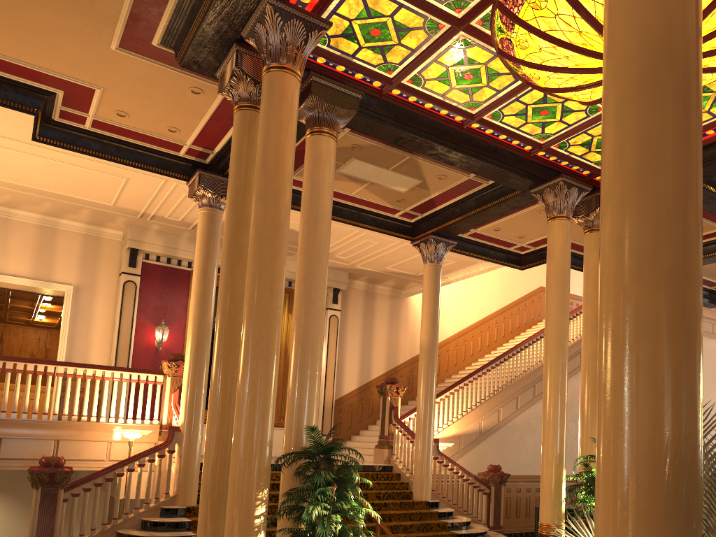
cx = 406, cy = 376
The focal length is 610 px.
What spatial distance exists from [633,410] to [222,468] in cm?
470

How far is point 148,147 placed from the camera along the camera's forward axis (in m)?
9.05

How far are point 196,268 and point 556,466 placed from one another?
607 cm

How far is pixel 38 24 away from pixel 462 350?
1368 centimetres

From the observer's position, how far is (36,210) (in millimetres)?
12212

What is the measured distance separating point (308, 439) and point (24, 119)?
658cm

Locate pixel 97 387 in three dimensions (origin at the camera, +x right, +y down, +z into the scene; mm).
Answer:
(-4783, 158, 9434)

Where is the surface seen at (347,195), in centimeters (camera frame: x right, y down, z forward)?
(-105, -315, 1056)

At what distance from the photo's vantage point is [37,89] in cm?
760

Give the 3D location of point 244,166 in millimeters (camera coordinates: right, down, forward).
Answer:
(-1688, -2163, 6239)

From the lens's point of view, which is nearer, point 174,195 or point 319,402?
point 174,195

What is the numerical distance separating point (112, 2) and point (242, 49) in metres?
1.34

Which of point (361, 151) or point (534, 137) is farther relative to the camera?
point (361, 151)

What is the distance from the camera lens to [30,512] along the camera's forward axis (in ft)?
54.0

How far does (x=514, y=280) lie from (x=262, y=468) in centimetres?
1592

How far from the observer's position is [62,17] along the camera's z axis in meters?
6.30

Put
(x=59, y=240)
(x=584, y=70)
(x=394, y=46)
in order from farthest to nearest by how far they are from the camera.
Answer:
(x=59, y=240)
(x=394, y=46)
(x=584, y=70)

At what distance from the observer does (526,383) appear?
14.6m

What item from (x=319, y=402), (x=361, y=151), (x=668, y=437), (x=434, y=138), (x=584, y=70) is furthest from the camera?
(x=319, y=402)

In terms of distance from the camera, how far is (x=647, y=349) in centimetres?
203

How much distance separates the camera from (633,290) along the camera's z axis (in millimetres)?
2075

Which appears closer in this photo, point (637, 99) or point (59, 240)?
point (637, 99)

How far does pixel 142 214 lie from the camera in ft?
39.9
